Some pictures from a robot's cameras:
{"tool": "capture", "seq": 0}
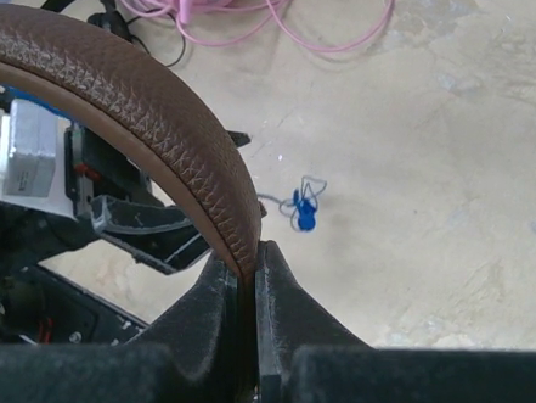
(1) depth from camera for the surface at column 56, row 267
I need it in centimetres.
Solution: Approximately 66.7 centimeters.
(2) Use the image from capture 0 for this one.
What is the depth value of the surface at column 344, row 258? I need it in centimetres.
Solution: Approximately 54.1 centimeters.
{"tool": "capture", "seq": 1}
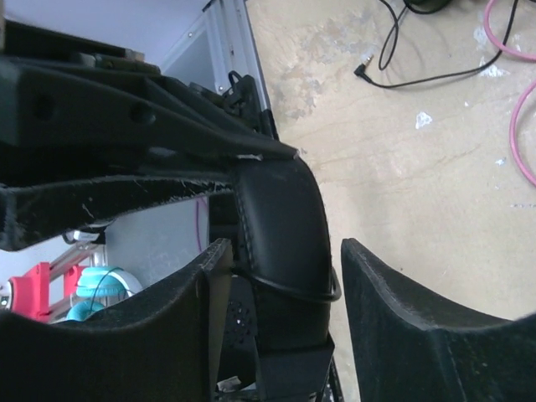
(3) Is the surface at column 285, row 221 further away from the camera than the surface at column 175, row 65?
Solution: No.
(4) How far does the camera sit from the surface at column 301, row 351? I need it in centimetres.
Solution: Approximately 13.6 centimeters.
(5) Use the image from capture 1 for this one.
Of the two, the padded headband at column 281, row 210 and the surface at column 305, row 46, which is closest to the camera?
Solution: The padded headband at column 281, row 210.
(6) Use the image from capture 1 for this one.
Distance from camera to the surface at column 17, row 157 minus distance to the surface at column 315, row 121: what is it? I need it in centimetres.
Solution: Approximately -33.9 centimeters.
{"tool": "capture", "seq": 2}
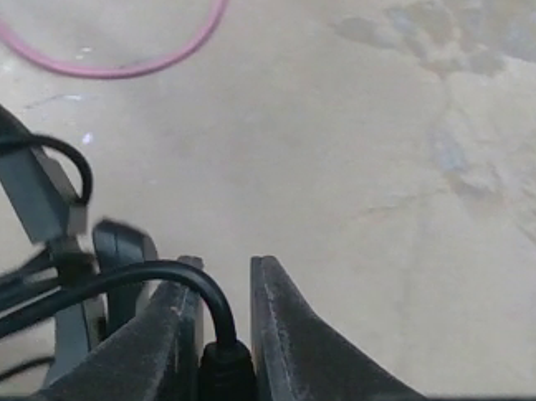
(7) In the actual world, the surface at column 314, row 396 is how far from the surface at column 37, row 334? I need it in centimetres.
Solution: Approximately 28.8 centimeters.
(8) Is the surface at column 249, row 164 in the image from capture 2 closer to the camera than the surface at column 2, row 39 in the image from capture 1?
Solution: No.
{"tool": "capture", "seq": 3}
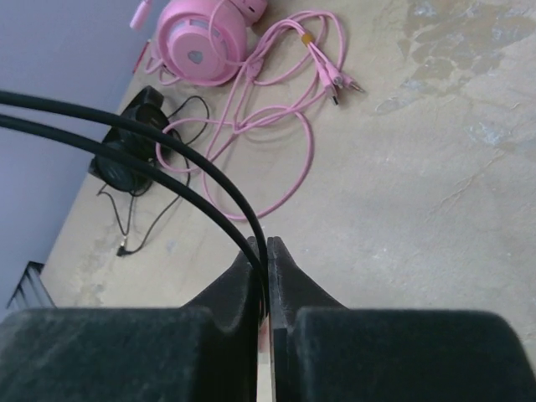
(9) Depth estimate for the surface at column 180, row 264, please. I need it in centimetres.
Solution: Approximately 39.7 centimeters.
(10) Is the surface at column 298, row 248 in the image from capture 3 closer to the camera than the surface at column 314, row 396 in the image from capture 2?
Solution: No.
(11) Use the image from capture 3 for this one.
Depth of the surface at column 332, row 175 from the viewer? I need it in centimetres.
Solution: Approximately 30.5 centimeters.
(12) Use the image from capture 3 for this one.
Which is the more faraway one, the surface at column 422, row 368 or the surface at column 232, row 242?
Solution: The surface at column 232, row 242.
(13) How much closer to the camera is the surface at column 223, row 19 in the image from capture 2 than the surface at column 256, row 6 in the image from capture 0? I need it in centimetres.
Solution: 23.8 centimeters.
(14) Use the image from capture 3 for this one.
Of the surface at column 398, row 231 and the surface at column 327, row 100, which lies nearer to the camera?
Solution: The surface at column 398, row 231.
